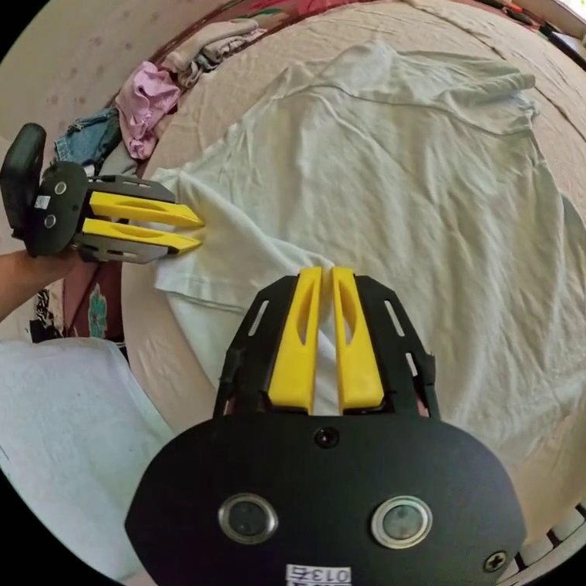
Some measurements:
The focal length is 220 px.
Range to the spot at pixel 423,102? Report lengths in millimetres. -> 144
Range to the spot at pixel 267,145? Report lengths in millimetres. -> 196
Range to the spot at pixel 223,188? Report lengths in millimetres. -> 210
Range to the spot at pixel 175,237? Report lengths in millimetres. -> 196
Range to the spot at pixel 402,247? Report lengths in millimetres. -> 152
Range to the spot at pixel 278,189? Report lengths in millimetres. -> 188
